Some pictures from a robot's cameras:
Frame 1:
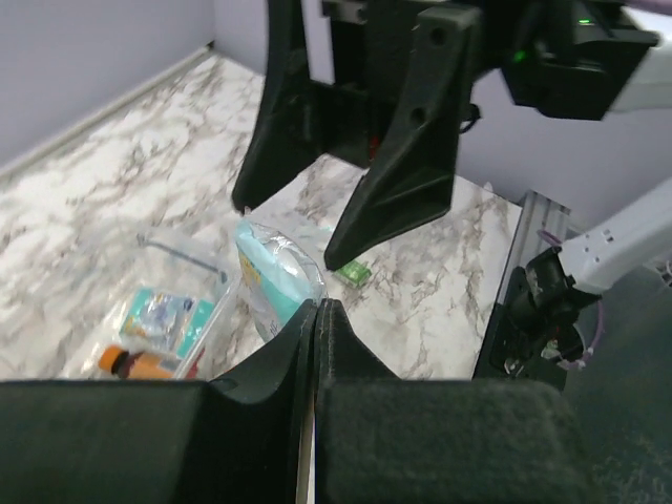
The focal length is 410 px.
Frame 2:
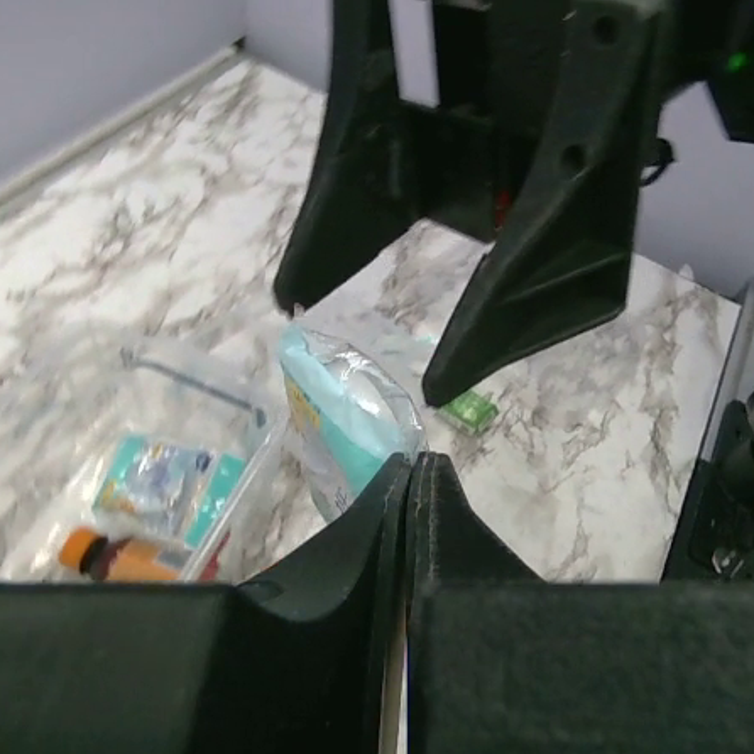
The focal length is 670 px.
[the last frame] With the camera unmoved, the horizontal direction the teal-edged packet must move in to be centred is right.
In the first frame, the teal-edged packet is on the left.
